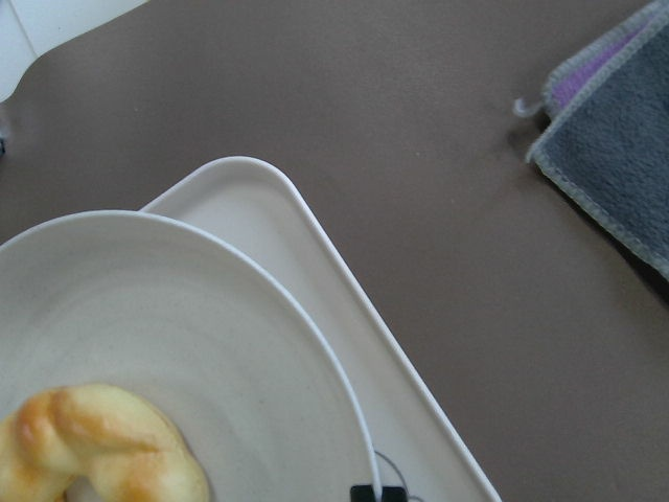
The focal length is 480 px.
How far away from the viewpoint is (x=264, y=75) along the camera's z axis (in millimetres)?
245

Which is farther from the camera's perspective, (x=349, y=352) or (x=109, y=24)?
(x=109, y=24)

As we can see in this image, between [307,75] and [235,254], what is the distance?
0.110 m

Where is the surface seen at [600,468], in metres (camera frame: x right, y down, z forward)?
(0.111, 0.092, 0.203)

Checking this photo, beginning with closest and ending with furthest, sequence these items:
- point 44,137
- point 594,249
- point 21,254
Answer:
1. point 21,254
2. point 594,249
3. point 44,137

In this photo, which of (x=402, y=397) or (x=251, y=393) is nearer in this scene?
(x=251, y=393)

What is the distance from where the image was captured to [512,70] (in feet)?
0.736

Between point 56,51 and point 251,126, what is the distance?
123mm

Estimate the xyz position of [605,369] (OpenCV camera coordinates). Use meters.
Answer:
(0.115, 0.051, 0.206)

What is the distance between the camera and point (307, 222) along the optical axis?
23.0 cm

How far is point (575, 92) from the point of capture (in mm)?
208

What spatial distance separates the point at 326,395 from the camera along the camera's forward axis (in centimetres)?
17.8

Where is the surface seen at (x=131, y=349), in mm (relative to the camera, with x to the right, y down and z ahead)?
(-82, 40, 194)

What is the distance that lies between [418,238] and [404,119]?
58mm

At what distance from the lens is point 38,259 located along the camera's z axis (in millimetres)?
185

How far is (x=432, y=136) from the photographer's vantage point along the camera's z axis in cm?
22.8

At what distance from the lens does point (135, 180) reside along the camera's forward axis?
9.87 inches

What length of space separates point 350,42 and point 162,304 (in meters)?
0.154

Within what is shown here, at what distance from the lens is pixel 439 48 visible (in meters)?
0.232

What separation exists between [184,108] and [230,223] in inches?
2.63

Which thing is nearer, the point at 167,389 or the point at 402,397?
the point at 167,389

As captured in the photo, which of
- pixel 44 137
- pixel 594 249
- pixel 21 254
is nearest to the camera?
pixel 21 254

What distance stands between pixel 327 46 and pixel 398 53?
3.6cm
